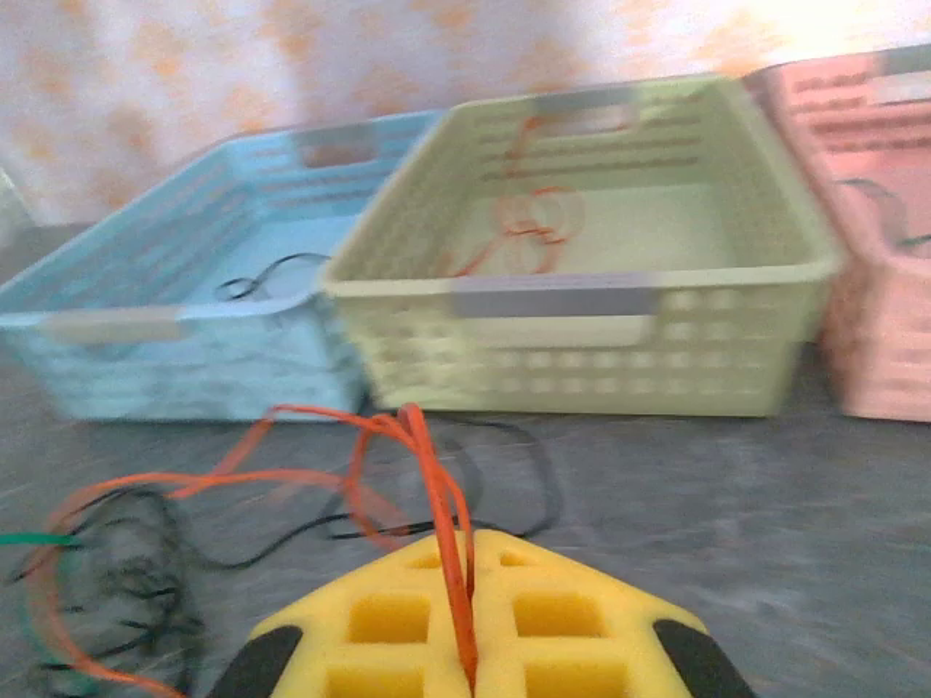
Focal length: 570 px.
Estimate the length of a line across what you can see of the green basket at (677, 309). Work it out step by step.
True span: about 21.0 cm
Opposite edges: (350, 239), (834, 247)
Span in pixels = sqrt((834 - 350)^2 + (247 - 239)^2) = 484 px
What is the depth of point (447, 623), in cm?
6.5
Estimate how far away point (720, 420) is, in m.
0.260
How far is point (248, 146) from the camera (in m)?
0.505
